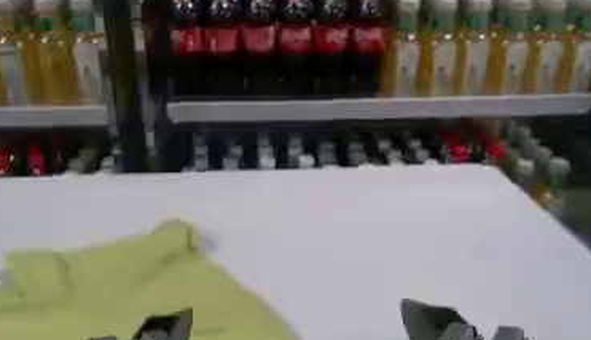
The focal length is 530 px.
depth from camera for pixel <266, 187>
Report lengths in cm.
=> Roughly 56.4 centimetres.
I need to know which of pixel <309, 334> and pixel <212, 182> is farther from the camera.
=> Pixel <212, 182>.
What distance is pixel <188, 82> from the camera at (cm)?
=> Roughly 107.2 centimetres.
